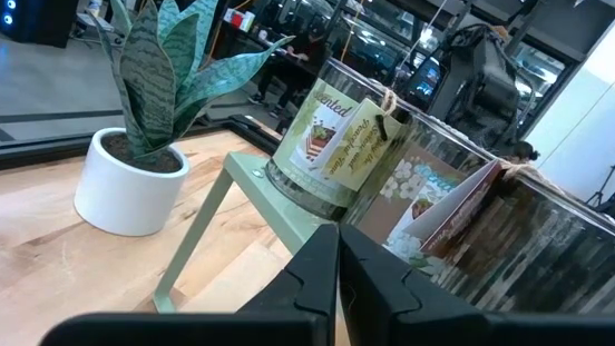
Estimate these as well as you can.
Which lies at a shorter distance from the camera: the spot at pixel (361, 7) or the spot at pixel (187, 197)?

the spot at pixel (187, 197)

Depth of the spot at pixel (163, 96) from the viewer?

29.7 cm

which one closer to camera, the spot at pixel (27, 198) or the spot at pixel (572, 318)?

the spot at pixel (572, 318)

